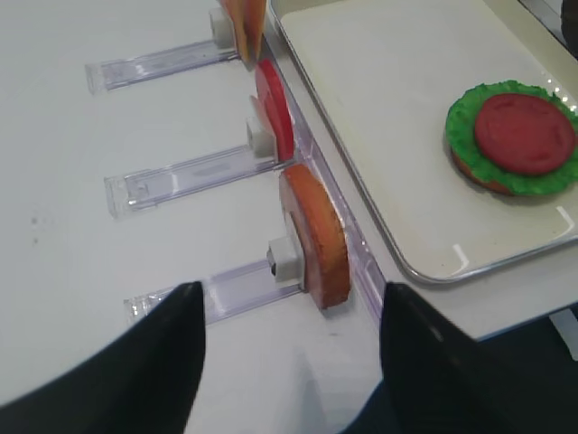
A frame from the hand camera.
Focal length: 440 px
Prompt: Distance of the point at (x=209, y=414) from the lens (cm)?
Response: Approximately 28.9 cm.

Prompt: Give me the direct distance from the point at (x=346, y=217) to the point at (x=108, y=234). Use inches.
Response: Approximately 7.6 in.

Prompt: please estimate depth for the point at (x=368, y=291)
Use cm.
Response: Approximately 32.9 cm.

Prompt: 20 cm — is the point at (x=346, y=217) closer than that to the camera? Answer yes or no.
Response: No.

